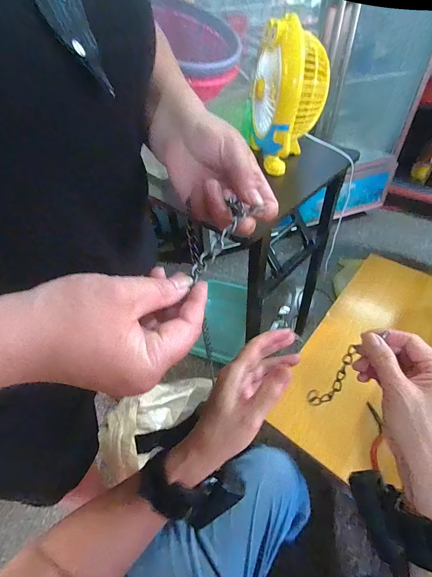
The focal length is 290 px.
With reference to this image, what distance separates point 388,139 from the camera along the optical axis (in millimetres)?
1666

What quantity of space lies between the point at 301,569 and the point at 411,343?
0.85 meters

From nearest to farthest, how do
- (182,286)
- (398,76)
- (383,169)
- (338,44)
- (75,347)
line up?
(75,347) < (182,286) < (338,44) < (398,76) < (383,169)

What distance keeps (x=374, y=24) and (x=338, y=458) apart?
1913 millimetres

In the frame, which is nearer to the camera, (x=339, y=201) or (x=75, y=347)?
(x=75, y=347)

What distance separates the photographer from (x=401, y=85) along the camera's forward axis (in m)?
1.51

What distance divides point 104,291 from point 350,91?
203.1 cm

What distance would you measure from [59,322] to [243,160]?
0.18 meters

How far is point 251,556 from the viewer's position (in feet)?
1.48

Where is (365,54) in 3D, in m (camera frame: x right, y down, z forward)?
(0.778, -1.216, 1.511)

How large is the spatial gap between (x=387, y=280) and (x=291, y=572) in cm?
83.1

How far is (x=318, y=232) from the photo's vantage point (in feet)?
3.00

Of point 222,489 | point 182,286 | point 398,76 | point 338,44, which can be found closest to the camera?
point 182,286

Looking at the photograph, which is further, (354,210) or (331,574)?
(354,210)

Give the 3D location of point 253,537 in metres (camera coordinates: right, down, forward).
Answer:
(0.059, 0.389, 0.454)

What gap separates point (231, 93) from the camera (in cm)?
73.7

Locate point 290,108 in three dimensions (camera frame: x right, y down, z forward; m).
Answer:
(0.152, -0.364, 0.589)

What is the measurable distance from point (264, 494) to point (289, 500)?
51mm

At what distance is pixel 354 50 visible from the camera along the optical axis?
1.51m

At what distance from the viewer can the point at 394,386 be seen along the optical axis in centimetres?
25.5

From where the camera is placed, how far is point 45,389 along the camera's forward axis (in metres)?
1.19

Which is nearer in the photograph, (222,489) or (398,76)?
(222,489)

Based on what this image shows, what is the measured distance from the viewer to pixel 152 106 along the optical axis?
0.937 ft
